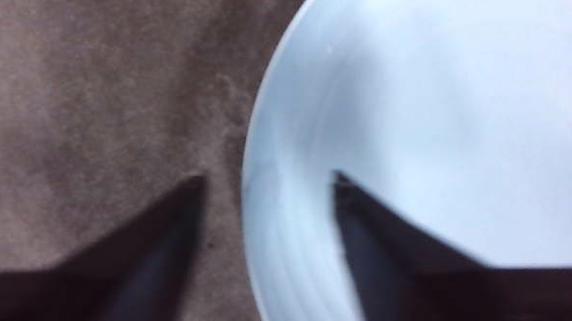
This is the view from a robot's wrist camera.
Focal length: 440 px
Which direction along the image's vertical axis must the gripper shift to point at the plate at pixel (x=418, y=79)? Direction: up.
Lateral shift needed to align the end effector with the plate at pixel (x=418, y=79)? Roughly 55 millimeters right for the plate at pixel (x=418, y=79).
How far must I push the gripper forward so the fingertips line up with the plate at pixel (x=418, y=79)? Approximately 39 millimeters.
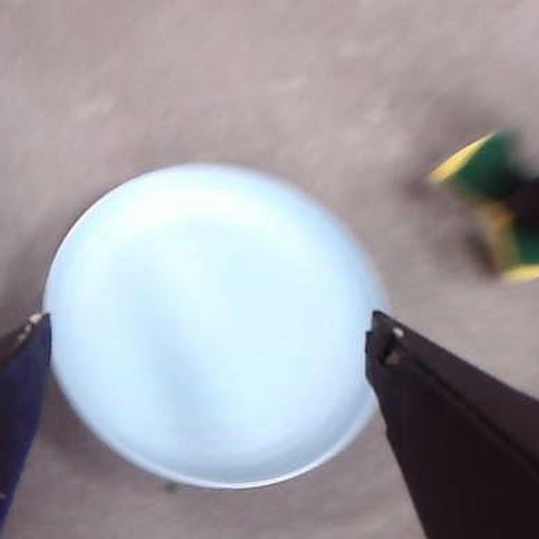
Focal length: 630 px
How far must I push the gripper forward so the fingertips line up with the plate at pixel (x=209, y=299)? Approximately 227 millimeters.
